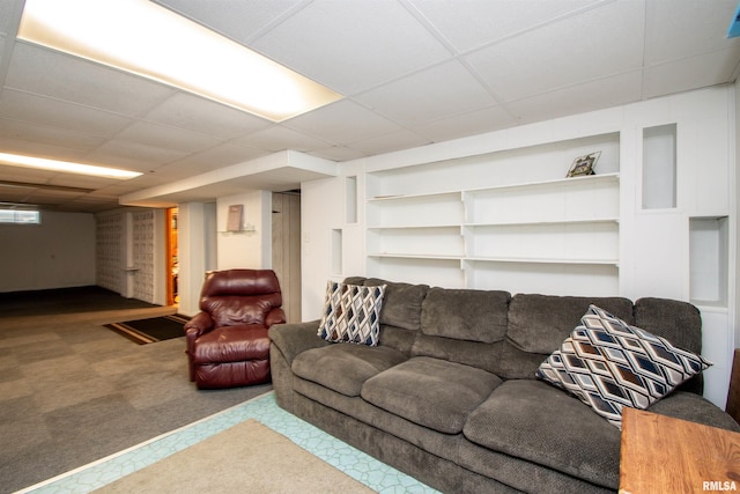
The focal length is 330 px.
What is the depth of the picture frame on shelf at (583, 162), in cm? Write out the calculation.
Endpoints: (565, 176), (600, 151)
True size ≈ 31.8 cm
Size in the image = √((600 − 565)² + (176 − 151)²) = 43 px
Depth = focal length × true size ÷ size in the image = 330 × 31.8 ÷ 43 = 244.0 cm
